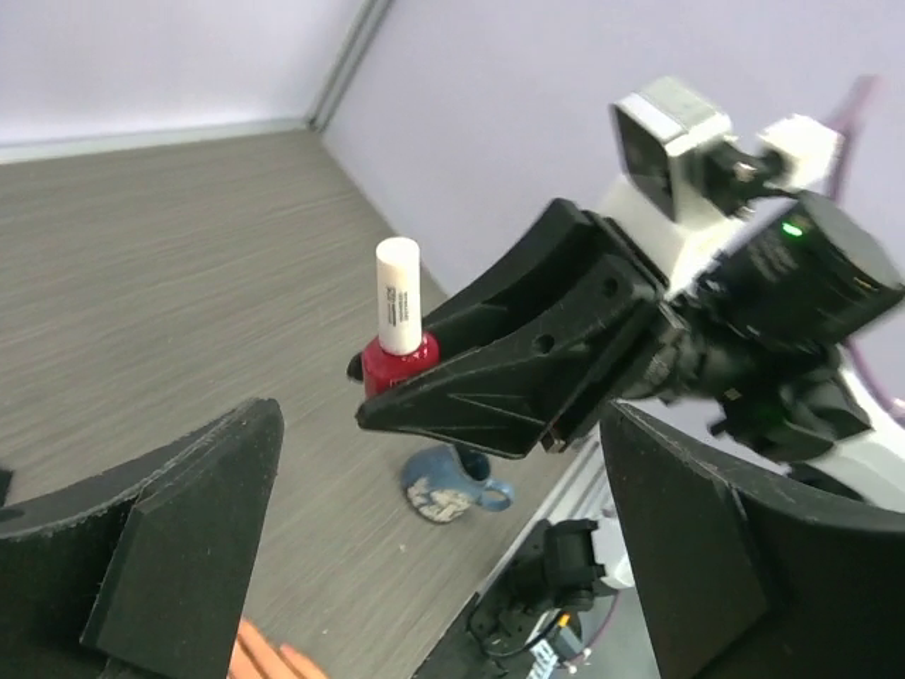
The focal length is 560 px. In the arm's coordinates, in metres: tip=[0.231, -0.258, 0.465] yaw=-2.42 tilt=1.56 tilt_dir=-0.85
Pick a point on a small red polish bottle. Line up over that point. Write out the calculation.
Small red polish bottle: at (403, 350)
Spot straight below the gripper: (150, 665)
Offset right in the image: about 0.009 m
Offset up in the image: about 0.053 m
Image right, in the arm's axes = (cos(yaw), sin(yaw)) = (cos(-2.42), sin(-2.42)) = (-0.751, -0.661)
Image up, in the arm's axes = (-sin(yaw), cos(yaw)) = (0.661, -0.751)
Move = offset right * image right + offset up * image up = 0.009 * (-0.751, -0.661) + 0.053 * (0.661, -0.751) = (0.028, -0.046) m
Target = tip + move = (0.231, -0.258) + (0.028, -0.046) = (0.259, -0.304) m
Length of the move = sqrt(0.028^2 + (-0.046)^2) = 0.054 m
Lined up already (within 0.02 m)? 0.054 >= 0.02, so no
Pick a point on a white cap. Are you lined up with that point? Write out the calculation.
White cap: at (398, 253)
Spot straight below the gripper: (150, 665)
Offset right in the image: about -0.013 m, ignoring height (the point only appears right of the landing spot because of the viewpoint)
Offset up in the image: about 0.061 m
Image right, in the arm's axes = (cos(yaw), sin(yaw)) = (cos(-2.42), sin(-2.42)) = (-0.751, -0.661)
Image up, in the arm's axes = (-sin(yaw), cos(yaw)) = (0.661, -0.751)
Move = offset right * image right + offset up * image up = -0.013 * (-0.751, -0.661) + 0.061 * (0.661, -0.751) = (0.050, -0.037) m
Target = tip + move = (0.231, -0.258) + (0.050, -0.037) = (0.281, -0.295) m
Length of the move = sqrt(0.050^2 + (-0.037)^2) = 0.062 m
Lined up (within 0.02 m)? 0.062 >= 0.02, so no
